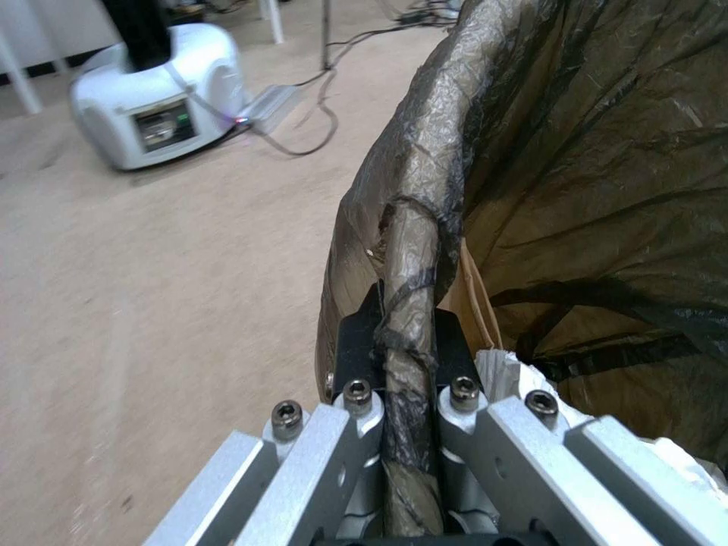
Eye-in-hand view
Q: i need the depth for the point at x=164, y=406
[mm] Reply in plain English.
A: Along the camera's viewing axis, the point at x=164, y=406 is 652 millimeters out.
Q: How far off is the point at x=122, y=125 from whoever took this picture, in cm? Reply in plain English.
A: The point at x=122, y=125 lies at roughly 109.7 centimeters from the camera.
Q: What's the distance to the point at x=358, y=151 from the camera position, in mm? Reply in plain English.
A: In this image, the depth of the point at x=358, y=151 is roughly 1110 millimeters.
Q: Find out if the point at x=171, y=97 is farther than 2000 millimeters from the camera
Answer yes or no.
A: No
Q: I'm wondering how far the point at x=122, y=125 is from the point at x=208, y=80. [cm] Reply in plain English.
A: distance from the point at x=208, y=80 to the point at x=122, y=125 is roughly 27.0 centimeters
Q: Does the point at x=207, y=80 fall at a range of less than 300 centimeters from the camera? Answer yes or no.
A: Yes
